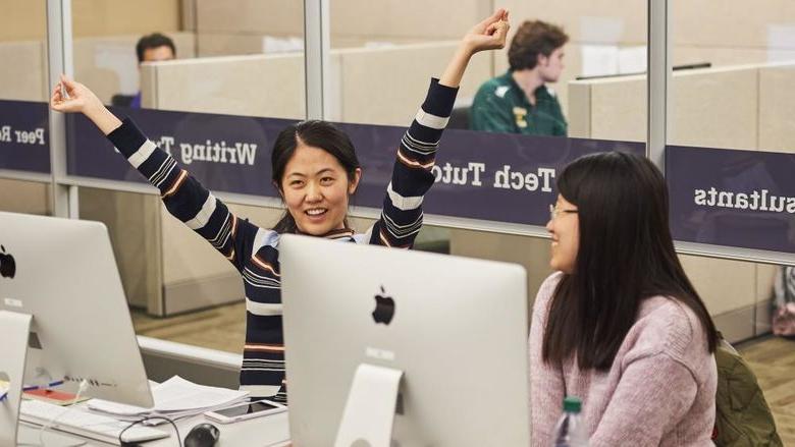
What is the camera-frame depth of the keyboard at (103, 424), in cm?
278.3
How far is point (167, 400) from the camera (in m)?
2.87
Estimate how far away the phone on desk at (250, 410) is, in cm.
278.3
